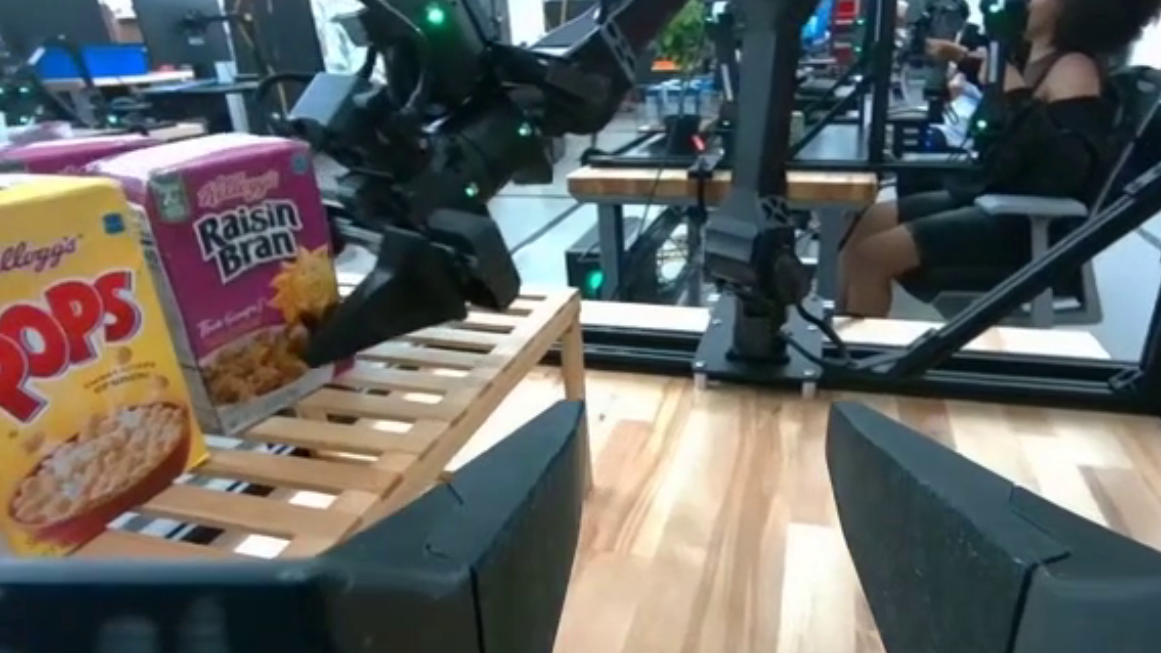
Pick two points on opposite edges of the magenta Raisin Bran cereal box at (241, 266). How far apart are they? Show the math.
Real size ≈ 7.6 cm
Edge pixels: (162, 300), (328, 230)
Size in pixels = √((328 - 162)² + (300 - 230)²) = 180 px
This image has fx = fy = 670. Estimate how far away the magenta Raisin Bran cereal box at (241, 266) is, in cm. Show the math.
Depth = focal length × real size / size in pixels = 670 × 7.6 / 180 = 28.3 cm
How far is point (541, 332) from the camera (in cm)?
41.2
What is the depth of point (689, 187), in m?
1.686
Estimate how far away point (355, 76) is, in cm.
33.6
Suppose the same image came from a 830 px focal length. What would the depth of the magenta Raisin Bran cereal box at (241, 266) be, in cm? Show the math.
Depth = focal length × real size / size in pixels = 830 × 7.6 / 180 = 35.0 cm
